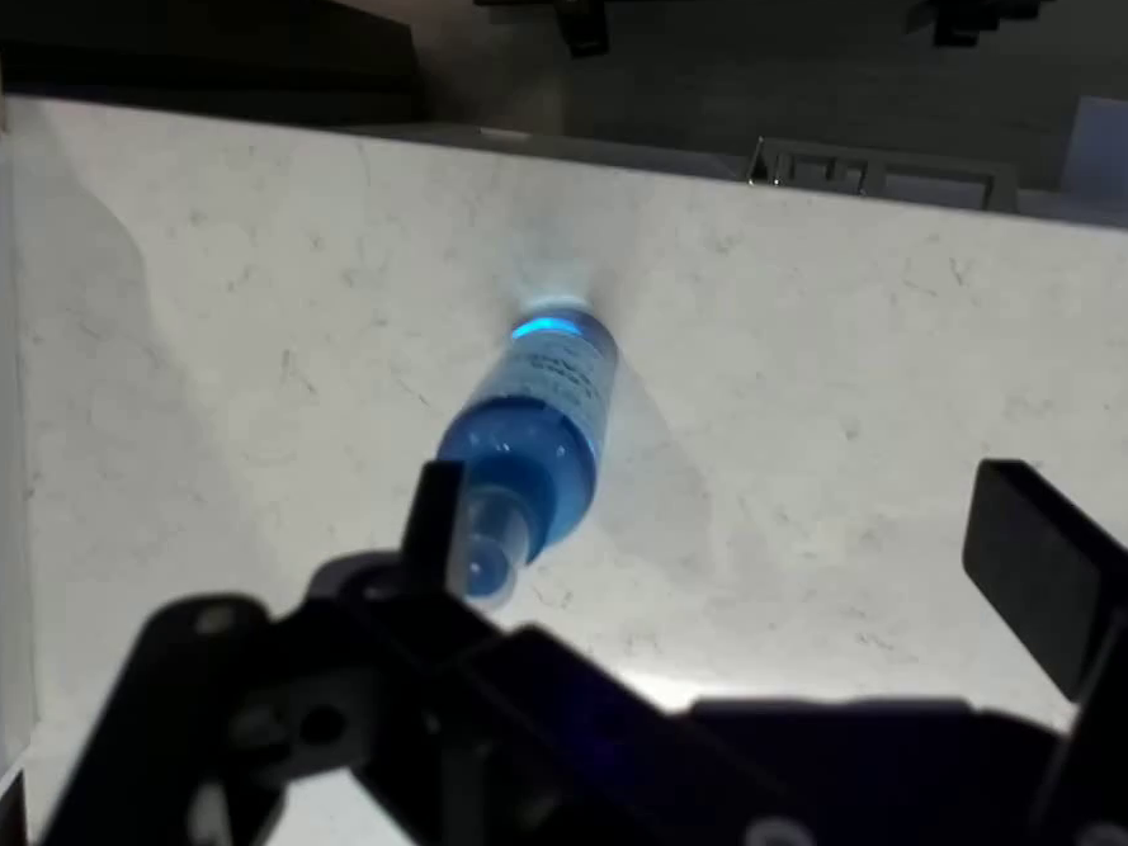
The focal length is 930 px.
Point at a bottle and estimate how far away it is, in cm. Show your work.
Location: (524, 435)
Endpoints: (461, 411), (593, 498)
Size in pixels = √((593 - 461)² + (498 - 411)²) = 158 px
Physical size ≈ 4.4 cm
Depth = focal length × physical size / size in pixels = 930 × 4.4 / 158 = 25.9 cm
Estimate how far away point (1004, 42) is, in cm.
125.1
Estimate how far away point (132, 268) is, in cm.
40.6
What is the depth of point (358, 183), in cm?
38.6
